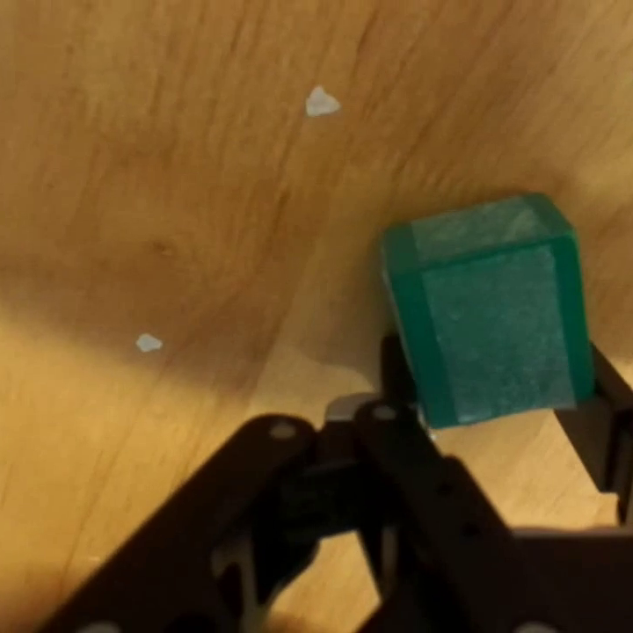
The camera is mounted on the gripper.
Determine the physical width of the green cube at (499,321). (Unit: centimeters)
Around 3.8 centimeters across.
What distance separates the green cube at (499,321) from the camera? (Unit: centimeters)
Estimated at 13.2 centimeters.
